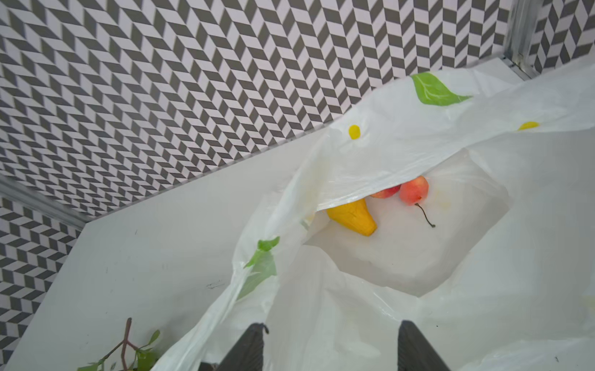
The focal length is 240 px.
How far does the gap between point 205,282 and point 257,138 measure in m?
0.307

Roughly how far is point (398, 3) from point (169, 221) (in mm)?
599

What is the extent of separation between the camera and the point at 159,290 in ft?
1.488

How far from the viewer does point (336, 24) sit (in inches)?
16.64

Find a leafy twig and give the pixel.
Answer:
[146,362]

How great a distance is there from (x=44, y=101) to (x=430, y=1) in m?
0.705

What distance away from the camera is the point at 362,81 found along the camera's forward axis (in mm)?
498

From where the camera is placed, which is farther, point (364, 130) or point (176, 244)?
point (176, 244)

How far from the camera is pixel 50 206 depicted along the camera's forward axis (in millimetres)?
665

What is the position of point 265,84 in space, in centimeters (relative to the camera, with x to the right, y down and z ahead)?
(-6.0, -18.5, 48.7)

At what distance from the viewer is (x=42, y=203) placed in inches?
25.85

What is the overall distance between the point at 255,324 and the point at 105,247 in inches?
27.21

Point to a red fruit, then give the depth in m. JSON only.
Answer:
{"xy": [413, 191], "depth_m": 0.330}

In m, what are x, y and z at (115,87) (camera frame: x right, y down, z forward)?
(-0.329, -0.167, 0.469)

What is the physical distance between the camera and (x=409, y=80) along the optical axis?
7.69 inches

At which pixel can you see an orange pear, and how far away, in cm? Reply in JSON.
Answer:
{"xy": [353, 217], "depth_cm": 32.9}

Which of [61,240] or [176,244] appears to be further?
[61,240]

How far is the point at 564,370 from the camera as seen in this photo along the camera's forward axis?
0.655 feet

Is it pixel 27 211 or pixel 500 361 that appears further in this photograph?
pixel 27 211

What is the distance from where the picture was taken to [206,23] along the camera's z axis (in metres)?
0.409
